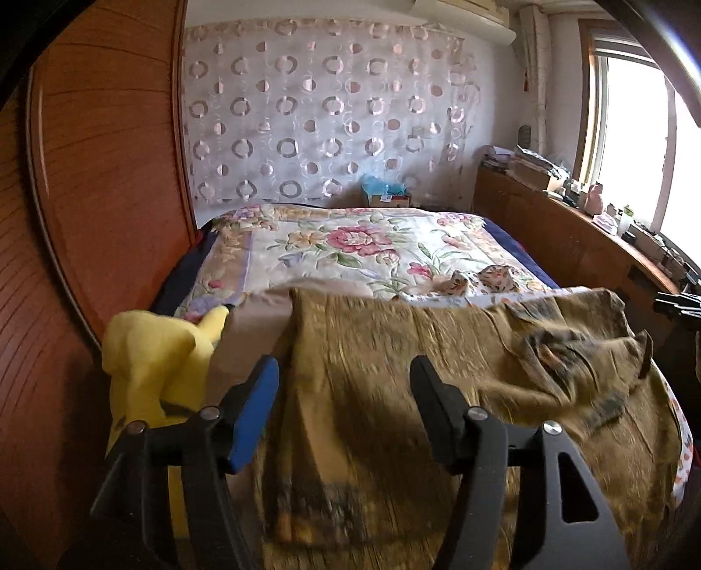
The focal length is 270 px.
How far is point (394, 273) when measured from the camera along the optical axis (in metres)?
0.874

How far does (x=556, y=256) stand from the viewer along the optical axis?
1292mm

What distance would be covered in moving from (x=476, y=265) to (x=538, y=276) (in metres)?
0.320

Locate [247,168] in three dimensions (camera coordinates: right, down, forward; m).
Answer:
(-0.680, -0.898, 1.686)

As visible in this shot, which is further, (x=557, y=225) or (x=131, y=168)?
(x=557, y=225)

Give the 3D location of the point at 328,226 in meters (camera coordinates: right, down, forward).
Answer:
(-0.063, -0.300, 1.162)

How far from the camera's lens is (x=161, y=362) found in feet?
0.974

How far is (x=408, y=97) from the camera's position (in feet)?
4.995

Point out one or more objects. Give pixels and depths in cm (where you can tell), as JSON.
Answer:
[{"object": "olive-gold patterned garment", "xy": [437, 350], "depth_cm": 25.5}, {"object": "floral quilt", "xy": [350, 244], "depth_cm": 101.9}, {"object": "yellow plush toy", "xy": [157, 363], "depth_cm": 29.2}, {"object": "wooden wardrobe", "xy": [110, 176]}]

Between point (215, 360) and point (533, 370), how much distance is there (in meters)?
0.325

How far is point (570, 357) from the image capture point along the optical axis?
0.232 metres

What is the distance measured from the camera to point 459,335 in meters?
0.277

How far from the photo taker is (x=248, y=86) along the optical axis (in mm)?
1329

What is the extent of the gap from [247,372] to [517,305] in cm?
35.5

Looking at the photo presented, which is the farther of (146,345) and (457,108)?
(457,108)

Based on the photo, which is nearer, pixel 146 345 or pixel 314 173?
pixel 146 345

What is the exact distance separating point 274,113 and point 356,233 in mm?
1161

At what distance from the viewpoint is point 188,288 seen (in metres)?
0.695
